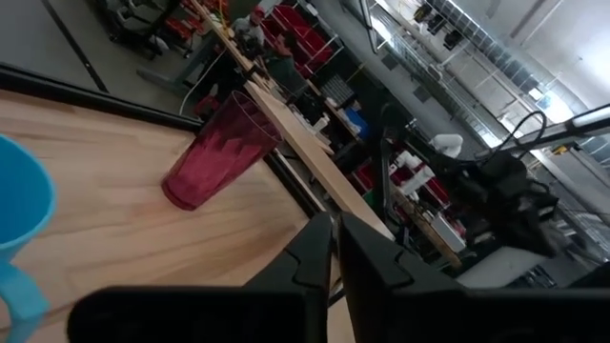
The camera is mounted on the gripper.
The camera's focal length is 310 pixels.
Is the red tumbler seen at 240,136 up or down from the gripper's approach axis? Down.
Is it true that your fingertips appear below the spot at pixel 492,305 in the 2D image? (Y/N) N.
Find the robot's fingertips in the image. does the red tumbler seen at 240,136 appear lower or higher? Higher.
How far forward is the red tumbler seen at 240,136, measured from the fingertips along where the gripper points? 10.7 in.
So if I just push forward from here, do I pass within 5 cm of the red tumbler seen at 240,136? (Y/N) N.
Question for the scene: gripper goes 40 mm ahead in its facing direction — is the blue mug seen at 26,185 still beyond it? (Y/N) Y.
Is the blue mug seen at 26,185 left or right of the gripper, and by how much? Left by 6.8 in.
